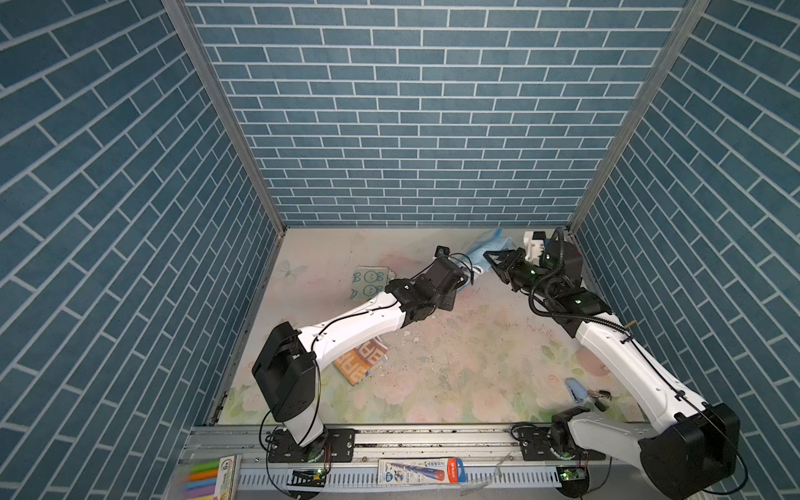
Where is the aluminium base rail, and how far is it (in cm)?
(618, 464), 72.8 cm
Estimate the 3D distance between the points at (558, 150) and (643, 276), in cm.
46.7
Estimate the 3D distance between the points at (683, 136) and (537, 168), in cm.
38.9
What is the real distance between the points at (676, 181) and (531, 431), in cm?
73.3
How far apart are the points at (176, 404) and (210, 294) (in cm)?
27.1
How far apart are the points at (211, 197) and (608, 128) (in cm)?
119.7
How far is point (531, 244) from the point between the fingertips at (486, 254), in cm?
10.9
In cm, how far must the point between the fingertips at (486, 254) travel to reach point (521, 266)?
11.3
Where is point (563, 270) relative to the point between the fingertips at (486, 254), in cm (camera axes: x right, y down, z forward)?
9.7, 2.9, -19.9
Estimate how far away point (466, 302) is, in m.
1.019
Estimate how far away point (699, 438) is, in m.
0.387
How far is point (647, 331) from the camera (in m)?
0.877
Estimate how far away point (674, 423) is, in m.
0.406
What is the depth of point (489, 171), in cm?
107.1
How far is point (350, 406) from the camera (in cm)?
81.5
